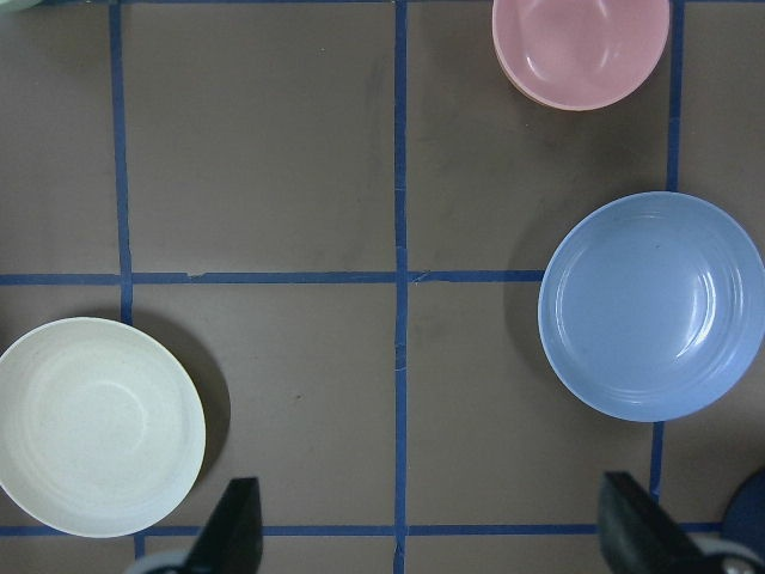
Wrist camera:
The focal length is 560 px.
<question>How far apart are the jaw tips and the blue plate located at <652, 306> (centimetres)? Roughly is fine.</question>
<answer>That's about 41cm.</answer>
